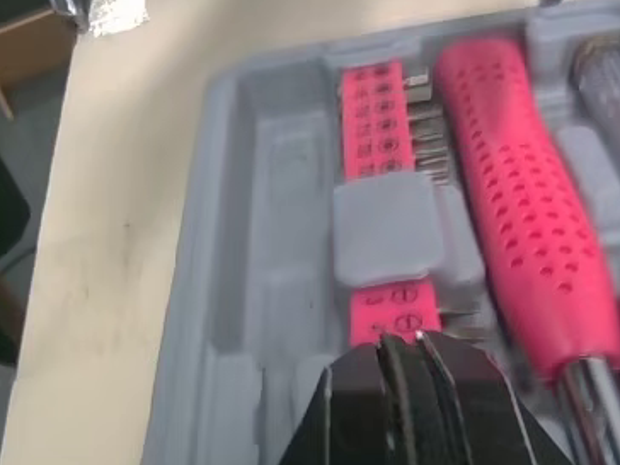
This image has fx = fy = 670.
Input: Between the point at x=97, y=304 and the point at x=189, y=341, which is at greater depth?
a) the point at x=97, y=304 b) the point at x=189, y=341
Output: a
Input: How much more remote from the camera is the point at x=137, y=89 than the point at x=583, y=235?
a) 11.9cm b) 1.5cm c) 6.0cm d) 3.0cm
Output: a
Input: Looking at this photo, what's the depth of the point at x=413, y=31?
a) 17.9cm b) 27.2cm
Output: a
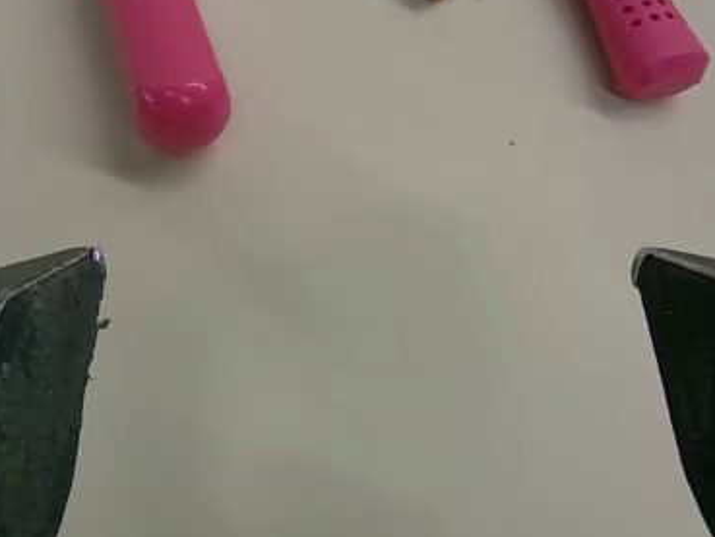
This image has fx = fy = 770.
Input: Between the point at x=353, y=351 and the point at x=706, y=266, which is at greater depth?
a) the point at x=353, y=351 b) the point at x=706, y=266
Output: a
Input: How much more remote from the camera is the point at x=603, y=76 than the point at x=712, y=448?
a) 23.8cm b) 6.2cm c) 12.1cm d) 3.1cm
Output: c
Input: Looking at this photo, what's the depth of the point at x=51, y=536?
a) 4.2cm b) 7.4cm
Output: b
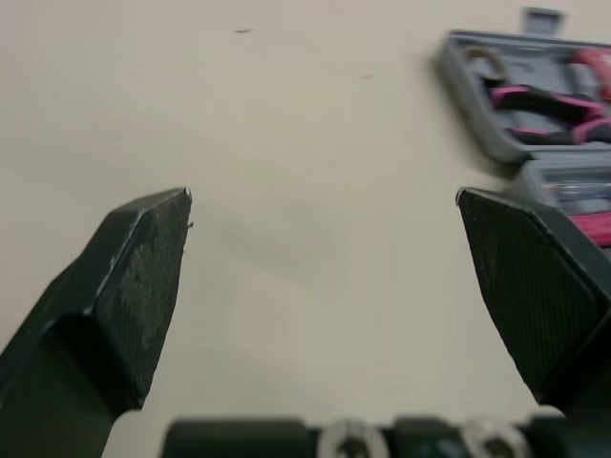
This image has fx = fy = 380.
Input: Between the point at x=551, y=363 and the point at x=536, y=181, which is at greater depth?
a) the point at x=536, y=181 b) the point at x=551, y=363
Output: a
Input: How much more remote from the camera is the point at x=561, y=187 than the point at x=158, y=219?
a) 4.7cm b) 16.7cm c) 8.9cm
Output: b
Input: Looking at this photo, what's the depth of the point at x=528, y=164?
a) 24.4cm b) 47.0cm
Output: a
